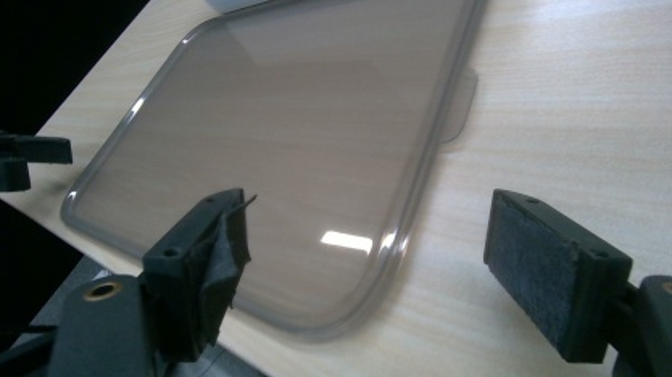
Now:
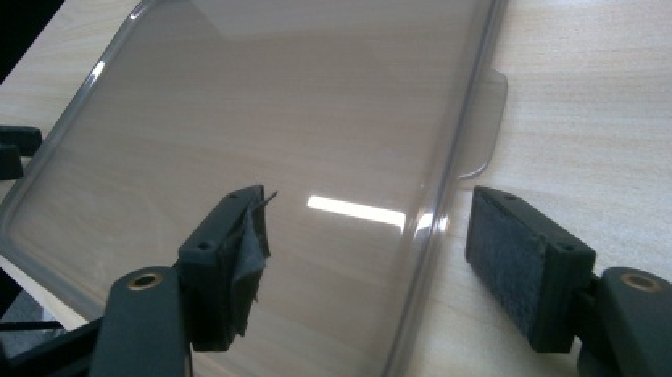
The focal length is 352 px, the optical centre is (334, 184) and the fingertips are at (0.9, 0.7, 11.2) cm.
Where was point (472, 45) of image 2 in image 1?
[453, 52]
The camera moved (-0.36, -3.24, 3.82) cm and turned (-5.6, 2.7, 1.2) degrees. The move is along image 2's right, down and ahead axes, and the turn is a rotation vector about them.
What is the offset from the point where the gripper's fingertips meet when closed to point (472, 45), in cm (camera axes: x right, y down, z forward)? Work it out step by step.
In image 1: (453, 52)
Lens distortion: small
Without the rotation = (453, 52) rotated by (5.6, -2.7, -1.2) degrees = (436, 11)
Parallax in x = 436 - 472 = -36 px
Pixels from centre = 436 - 334 = 102 px
Depth = (focal length * move right - pixels from centre * move ahead) / parallax = (352 * (-0.36) - 102 * 3.82) / (-36) = (-126.72 - 389.64) / (-36) = -516.36 / (-36) = 14.3 cm
Right of the camera = (x - centre x) * depth / focal length = (472 - 334) * 14.3 / 352 = 5.6 cm
Down from the camera = (y - centre y) * depth / focal length = (45 - 184) * 14.3 / 352 = -5.6 cm
Offset = (right, down, depth) - fingertips = (5.6, -5.6, 14.3) - (0.9, 0.7, 11.2) = (4.7, -6.3, 3.1) cm
If I closed now, would that point be between the fingertips? no
